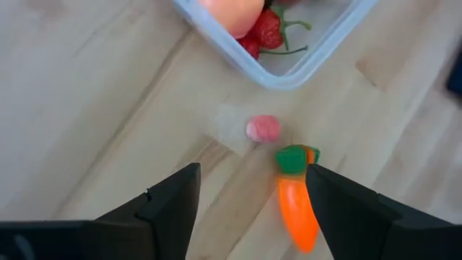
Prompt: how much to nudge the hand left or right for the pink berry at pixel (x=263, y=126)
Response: 1.7 cm right.

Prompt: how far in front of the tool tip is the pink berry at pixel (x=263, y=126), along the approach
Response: About 10.2 cm.

